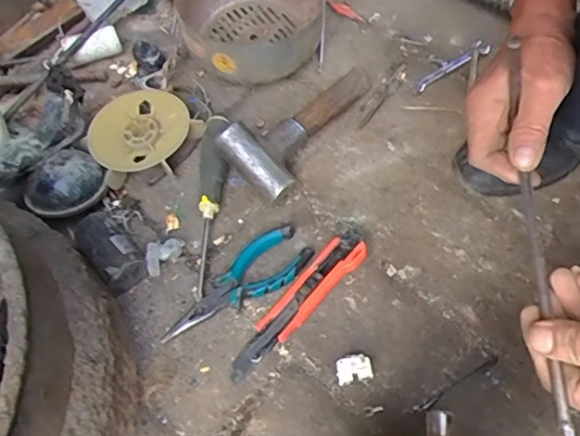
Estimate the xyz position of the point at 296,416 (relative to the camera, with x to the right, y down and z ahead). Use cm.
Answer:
(0.5, 17.5, 48.3)

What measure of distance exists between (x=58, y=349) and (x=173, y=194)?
0.23 metres

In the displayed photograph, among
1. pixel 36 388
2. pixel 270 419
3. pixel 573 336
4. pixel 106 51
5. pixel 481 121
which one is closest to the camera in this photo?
pixel 573 336

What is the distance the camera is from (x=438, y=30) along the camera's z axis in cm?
70.0

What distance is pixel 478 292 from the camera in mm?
528

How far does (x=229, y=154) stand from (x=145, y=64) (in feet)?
0.70

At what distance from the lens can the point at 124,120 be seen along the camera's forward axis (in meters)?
0.63

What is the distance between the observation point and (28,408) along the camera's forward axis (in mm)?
363

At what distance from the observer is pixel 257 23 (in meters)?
0.72

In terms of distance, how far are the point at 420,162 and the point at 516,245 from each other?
0.13 m

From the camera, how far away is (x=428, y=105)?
64.4 centimetres

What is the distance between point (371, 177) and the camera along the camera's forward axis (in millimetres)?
599

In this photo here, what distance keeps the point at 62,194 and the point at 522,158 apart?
439 millimetres

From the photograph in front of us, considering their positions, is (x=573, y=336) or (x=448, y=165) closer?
(x=573, y=336)

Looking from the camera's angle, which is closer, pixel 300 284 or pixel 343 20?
pixel 300 284

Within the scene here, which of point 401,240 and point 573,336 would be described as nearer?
point 573,336

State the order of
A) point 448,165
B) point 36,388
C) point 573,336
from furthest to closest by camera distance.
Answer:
point 448,165
point 36,388
point 573,336

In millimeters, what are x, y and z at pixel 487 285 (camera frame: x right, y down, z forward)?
(192, 65, 531)

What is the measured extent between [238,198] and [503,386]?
0.32 meters

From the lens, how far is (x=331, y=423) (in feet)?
1.56

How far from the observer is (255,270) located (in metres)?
0.55

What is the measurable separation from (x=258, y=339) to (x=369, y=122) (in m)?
0.29

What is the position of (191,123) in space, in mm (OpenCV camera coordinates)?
(-110, -105, 608)
